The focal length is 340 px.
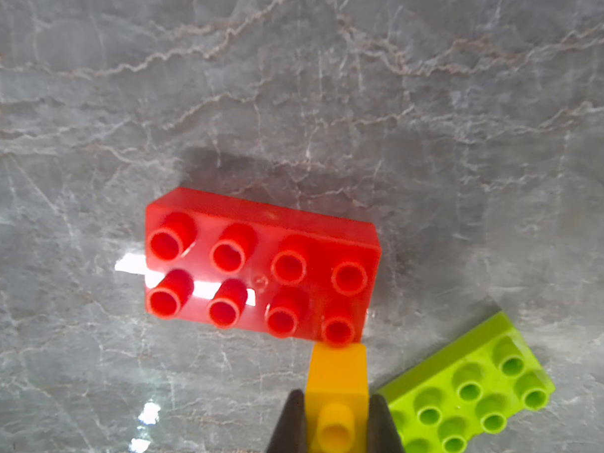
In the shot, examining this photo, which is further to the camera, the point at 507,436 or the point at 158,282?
the point at 507,436

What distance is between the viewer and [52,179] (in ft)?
0.370

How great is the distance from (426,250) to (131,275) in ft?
0.330

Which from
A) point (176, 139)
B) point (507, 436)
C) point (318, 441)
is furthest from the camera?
point (507, 436)

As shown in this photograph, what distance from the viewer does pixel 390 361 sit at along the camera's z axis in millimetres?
125

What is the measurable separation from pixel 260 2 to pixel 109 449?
167 mm

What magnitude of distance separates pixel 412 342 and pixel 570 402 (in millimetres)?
69

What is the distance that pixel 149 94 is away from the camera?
0.102 m

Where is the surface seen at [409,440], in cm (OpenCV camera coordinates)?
(4.0, 7.3, 12.1)

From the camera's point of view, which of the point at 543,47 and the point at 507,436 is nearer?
the point at 543,47

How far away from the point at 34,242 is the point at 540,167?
0.541 feet

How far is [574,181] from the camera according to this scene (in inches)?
3.87

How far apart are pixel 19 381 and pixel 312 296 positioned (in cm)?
12.3

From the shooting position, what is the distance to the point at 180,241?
0.094 m

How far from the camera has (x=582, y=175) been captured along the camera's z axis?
97 mm

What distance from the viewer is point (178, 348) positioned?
0.130 meters

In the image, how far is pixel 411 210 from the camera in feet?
0.347

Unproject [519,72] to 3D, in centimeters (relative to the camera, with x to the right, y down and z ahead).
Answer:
(6.2, -4.1, 9.0)

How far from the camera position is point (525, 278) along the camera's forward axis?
0.110 metres

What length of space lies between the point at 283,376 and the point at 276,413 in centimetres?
1.7

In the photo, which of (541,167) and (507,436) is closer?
(541,167)

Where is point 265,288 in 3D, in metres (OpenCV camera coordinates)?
(-0.010, 0.017, 0.101)

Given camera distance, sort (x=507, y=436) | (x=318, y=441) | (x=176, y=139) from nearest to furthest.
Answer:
(x=318, y=441), (x=176, y=139), (x=507, y=436)
